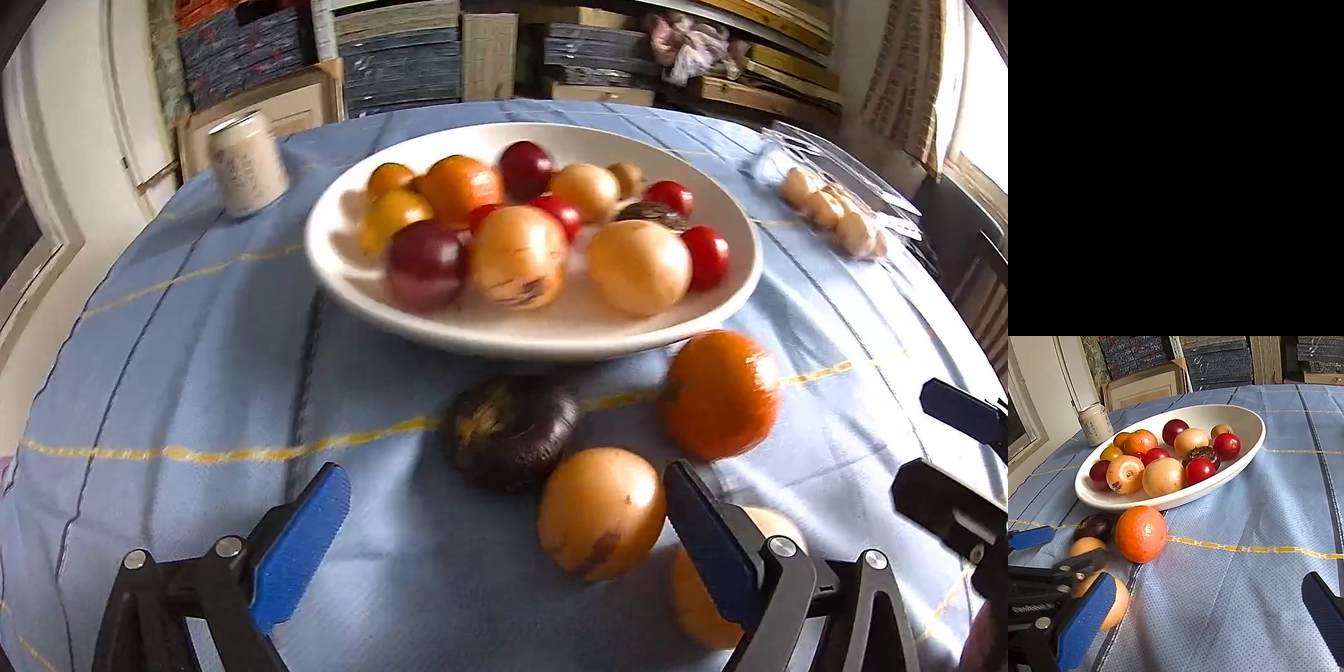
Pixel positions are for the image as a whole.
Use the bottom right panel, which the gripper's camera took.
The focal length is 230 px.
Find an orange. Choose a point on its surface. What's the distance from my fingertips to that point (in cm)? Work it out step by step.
Where the fingertips would meet: pixel (1210, 574), depth ≈ 12.9 cm
Orange: pixel (1141, 538), depth ≈ 16.7 cm
Ahead = object depth - fingertip depth = 16.7 - 12.9 = 3.8 cm
Right of the fingertips ≈ -5.2 cm
Down from the fingertips ≈ -1.6 cm
Straight-line distance = √(ahead² + right² + down²) = √(3.8² + (-5.2)² + (-1.6)²) = 6.6 cm
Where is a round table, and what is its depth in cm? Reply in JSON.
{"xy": [1286, 508], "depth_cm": 20.1}
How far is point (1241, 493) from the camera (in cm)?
23.2
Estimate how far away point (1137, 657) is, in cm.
12.8
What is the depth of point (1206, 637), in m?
0.133
